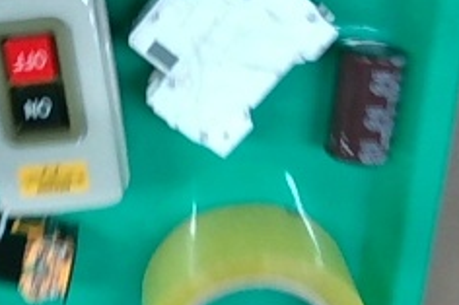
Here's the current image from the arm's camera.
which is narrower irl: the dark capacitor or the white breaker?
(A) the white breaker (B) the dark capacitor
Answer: B
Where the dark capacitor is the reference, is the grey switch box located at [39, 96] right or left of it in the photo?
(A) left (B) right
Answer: A
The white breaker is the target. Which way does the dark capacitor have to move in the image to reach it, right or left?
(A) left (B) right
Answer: A
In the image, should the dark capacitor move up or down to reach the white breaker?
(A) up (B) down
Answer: A
